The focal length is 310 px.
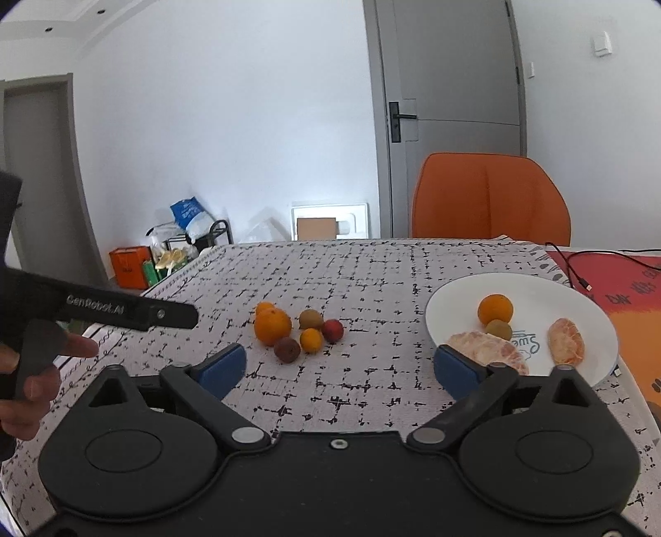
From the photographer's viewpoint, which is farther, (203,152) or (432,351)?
(203,152)

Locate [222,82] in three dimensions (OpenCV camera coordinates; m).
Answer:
(-0.750, -1.215, 1.599)

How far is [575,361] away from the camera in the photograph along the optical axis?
218 mm

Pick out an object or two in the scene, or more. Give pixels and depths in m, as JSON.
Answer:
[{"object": "tablecloth", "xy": [372, 269], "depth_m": 0.472}]

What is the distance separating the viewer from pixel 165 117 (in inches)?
68.42

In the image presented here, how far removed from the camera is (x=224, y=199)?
194.6cm

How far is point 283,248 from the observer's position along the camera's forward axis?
59.9 centimetres

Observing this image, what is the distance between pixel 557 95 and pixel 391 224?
1.21 meters

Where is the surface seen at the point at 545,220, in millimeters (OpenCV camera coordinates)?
(571, -145, 709)

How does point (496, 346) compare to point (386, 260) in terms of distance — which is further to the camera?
point (386, 260)

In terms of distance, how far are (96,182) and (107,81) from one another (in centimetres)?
92.1

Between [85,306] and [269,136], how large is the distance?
182.3 cm

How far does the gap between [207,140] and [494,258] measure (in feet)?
6.36

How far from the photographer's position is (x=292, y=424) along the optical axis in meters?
0.22

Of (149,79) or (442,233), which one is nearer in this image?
(442,233)

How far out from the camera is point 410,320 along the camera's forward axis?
0.34m

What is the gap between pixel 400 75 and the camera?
1.44 meters

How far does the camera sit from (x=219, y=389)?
10.0 cm
